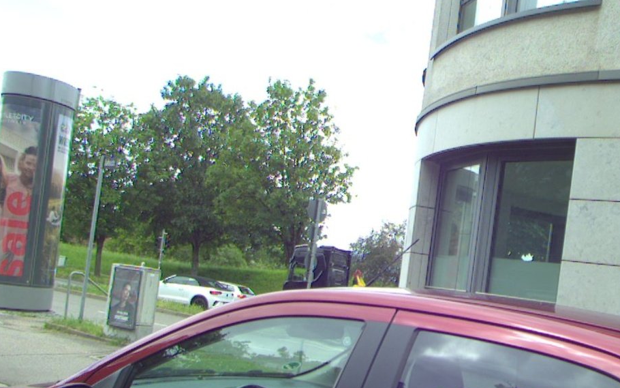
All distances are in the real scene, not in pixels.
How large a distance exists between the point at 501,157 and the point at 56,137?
11638mm

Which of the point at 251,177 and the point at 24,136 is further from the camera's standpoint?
the point at 251,177

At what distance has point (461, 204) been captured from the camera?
698cm

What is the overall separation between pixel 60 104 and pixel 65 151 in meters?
0.96

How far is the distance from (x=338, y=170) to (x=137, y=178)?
16443 millimetres

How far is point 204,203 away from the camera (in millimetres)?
42026

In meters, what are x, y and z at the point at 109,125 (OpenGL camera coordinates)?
(-11.30, 3.59, -41.43)

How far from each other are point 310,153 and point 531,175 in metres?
25.2

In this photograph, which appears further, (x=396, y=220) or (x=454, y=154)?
(x=396, y=220)

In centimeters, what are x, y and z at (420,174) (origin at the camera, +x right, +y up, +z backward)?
(122, 21, -741)

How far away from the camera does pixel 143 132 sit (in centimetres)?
4264

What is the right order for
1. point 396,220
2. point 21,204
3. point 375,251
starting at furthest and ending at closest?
point 396,220 → point 375,251 → point 21,204

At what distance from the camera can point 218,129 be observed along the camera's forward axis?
143 feet

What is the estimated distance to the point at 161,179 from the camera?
40.3 metres

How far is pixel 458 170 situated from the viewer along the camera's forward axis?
723cm

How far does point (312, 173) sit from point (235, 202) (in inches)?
173

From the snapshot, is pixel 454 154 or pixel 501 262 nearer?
pixel 501 262

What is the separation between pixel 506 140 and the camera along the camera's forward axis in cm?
602

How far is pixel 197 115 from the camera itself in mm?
42985

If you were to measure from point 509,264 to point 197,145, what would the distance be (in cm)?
3651

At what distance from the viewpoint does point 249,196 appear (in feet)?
117

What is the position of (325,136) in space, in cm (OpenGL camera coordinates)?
(80, 265, -3314)

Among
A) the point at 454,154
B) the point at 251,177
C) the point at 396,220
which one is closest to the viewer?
the point at 454,154
